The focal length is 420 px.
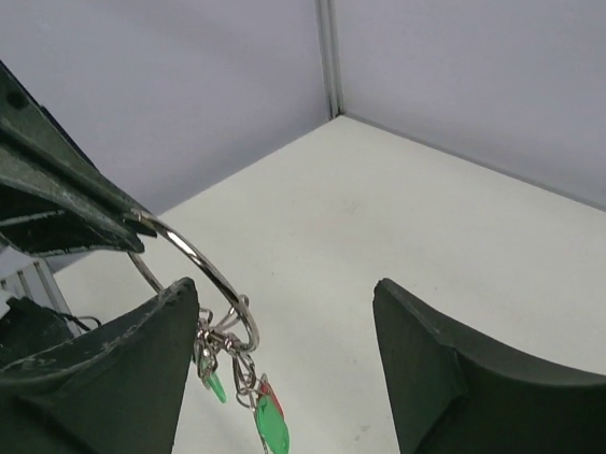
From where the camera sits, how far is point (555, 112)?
655 mm

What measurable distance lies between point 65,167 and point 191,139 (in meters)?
0.70

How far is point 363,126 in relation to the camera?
95.6 centimetres

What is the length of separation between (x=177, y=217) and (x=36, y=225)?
59.7 cm

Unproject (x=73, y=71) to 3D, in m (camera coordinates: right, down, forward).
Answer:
(-0.369, -0.250, 0.662)

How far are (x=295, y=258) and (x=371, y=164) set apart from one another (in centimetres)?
28.5

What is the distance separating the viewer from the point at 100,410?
0.231 ft

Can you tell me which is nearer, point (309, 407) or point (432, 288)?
point (309, 407)

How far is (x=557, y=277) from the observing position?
0.56 metres

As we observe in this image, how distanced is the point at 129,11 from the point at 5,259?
479 mm

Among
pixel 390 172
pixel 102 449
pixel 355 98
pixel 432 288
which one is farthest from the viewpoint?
pixel 355 98

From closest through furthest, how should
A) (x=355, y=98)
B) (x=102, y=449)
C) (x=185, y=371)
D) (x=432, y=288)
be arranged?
(x=102, y=449), (x=185, y=371), (x=432, y=288), (x=355, y=98)

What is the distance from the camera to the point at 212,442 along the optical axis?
455mm

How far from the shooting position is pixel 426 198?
2.389 feet

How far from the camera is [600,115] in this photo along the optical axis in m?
0.61

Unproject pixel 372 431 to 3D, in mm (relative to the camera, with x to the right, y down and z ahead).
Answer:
(75, 219, 442)

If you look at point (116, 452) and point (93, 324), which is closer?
point (116, 452)

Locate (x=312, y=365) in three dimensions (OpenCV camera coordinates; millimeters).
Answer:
(12, 171, 513)

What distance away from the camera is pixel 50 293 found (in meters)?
0.68

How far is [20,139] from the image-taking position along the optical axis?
17.1 centimetres

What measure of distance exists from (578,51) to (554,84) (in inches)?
2.13

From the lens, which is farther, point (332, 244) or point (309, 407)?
point (332, 244)

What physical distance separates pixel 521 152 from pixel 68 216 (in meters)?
0.74
